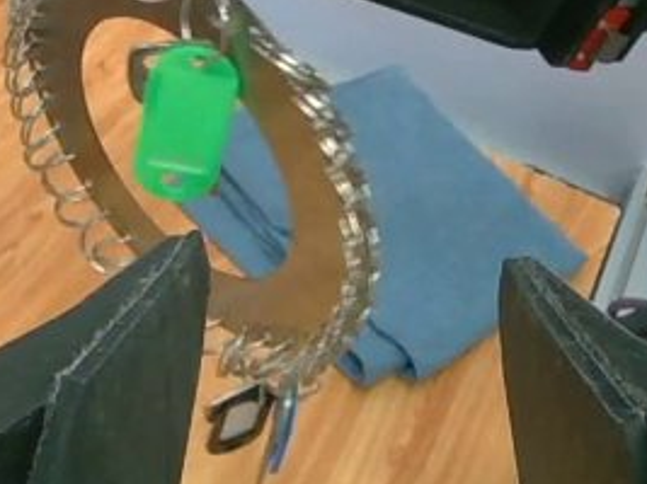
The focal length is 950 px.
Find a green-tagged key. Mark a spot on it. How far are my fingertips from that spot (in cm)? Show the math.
Where the fingertips would meet: at (347, 271), depth ≈ 14.9 cm
Green-tagged key: at (195, 83), depth ≈ 22.0 cm
Ahead = object depth − fingertip depth = 22.0 − 14.9 = 7.1 cm
Right of the fingertips ≈ -3.6 cm
Down from the fingertips ≈ -3.5 cm
Total distance = √(ahead² + right² + down²) = √(7.1² + (-3.6)² + (-3.5)²) = 8.7 cm
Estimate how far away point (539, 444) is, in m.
0.113
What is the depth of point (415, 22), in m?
0.829
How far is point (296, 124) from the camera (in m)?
0.211
